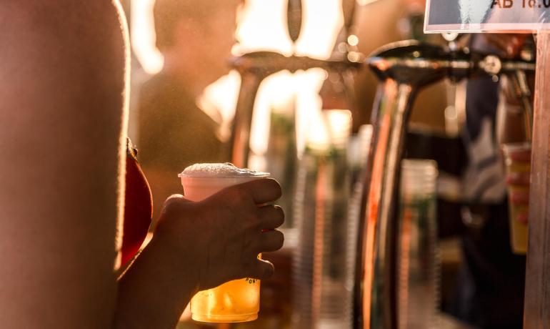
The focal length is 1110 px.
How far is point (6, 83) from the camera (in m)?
0.931
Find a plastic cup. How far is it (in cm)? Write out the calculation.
Location: (230, 291)
Opposite edges: (220, 164), (230, 321)
Size in pixels = sqrt((230 - 220)^2 + (321 - 164)^2) = 157 px
Real size ≈ 15.5 cm
Distance = focal length * real size / size in pixels = 1110 * 15.5 / 157 = 109.6 cm
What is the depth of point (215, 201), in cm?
104.9
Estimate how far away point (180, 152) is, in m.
1.165
